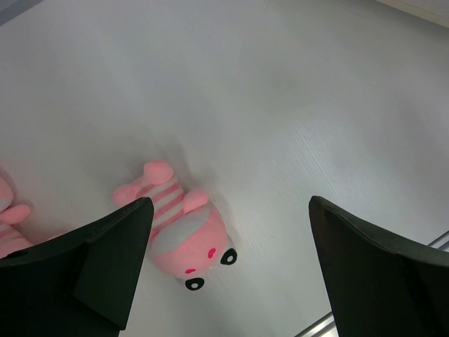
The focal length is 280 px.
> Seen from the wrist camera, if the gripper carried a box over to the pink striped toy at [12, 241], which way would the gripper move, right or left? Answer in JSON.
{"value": "left"}
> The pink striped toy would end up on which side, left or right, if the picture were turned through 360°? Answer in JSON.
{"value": "left"}
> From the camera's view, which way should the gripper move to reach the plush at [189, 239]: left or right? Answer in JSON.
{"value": "left"}
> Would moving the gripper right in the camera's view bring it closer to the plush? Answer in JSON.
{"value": "no"}
